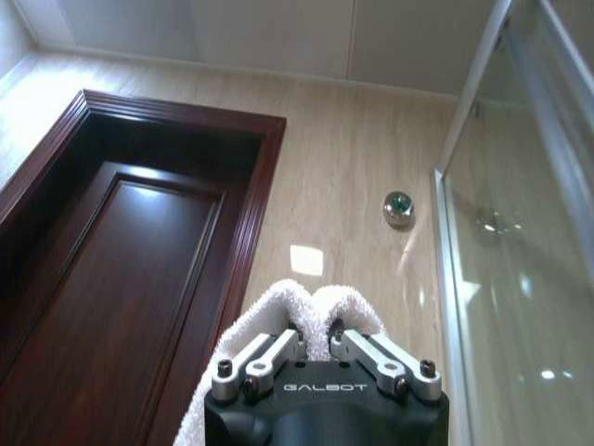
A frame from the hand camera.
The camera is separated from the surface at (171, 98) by 4.0 ft.
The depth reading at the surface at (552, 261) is 1.5 ft.
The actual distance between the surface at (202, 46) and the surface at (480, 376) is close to 4.2 ft.
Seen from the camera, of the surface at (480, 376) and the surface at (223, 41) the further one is the surface at (223, 41).
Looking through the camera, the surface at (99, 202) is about 3.6 ft away.
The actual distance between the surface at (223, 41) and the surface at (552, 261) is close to 3.9 ft.
